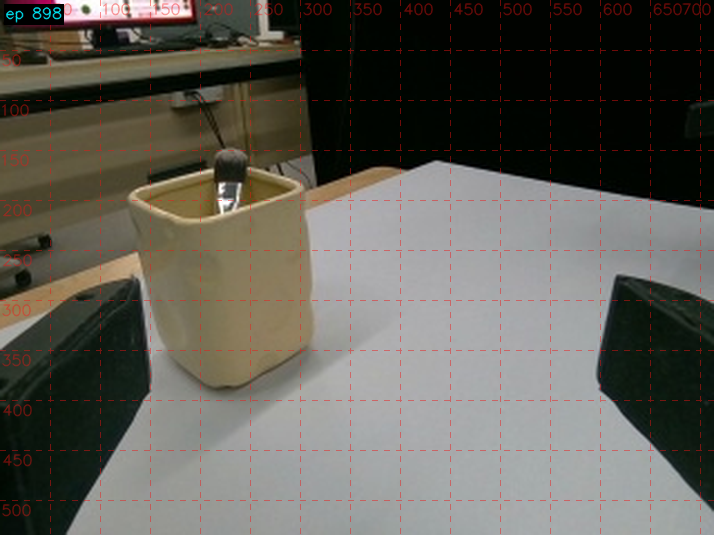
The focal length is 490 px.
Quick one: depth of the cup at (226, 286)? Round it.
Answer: ~0.25 m
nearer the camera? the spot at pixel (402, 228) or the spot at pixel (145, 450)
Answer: The spot at pixel (145, 450)
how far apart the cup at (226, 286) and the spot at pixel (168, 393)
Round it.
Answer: ~0.08 m
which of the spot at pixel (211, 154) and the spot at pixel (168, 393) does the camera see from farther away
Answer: The spot at pixel (211, 154)
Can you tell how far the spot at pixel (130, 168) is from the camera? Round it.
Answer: ~1.43 m
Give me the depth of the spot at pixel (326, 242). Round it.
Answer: ~0.47 m
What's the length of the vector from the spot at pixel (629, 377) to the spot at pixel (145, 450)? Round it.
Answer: ~0.23 m
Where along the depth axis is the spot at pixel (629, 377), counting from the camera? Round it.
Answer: ~0.09 m
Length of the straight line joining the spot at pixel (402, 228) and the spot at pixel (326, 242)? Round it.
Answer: ~0.08 m
